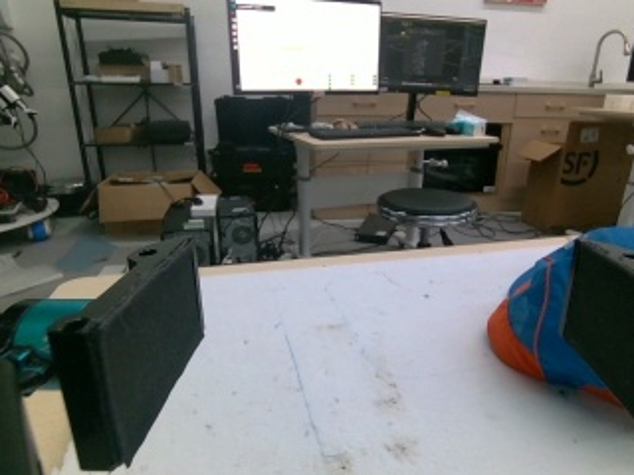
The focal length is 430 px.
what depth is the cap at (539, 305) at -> Roughly 27.1 cm
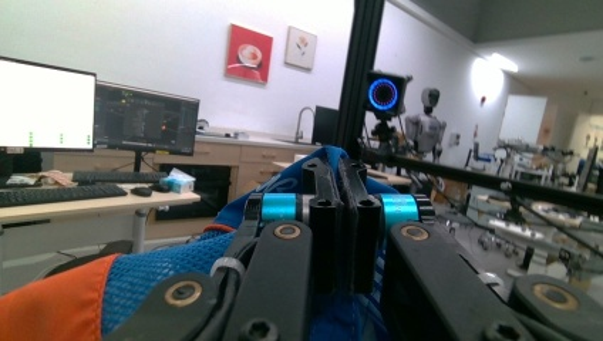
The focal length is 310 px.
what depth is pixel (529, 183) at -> Roughly 72.2 cm
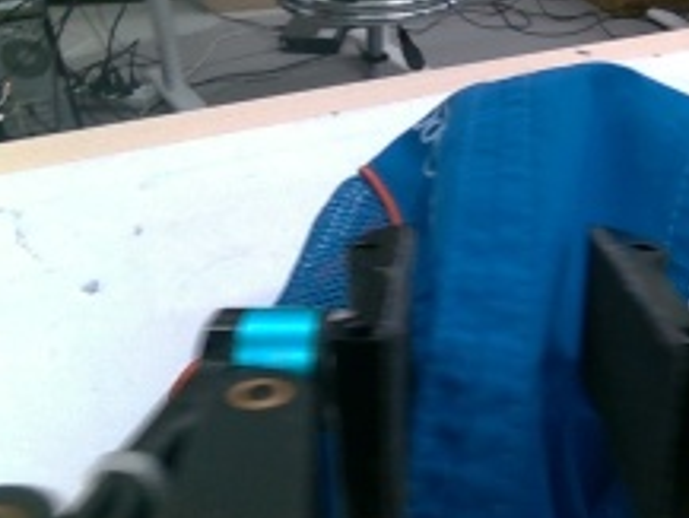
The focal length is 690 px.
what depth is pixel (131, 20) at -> Roughly 241.0 cm
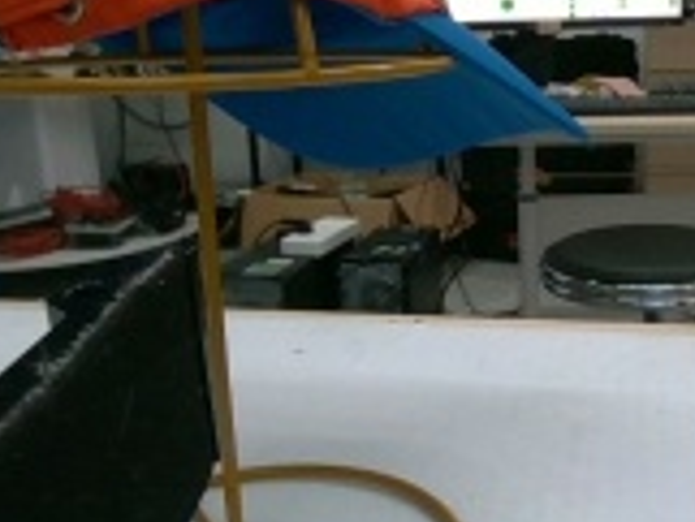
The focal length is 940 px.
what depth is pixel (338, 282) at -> Roughly 197.8 cm
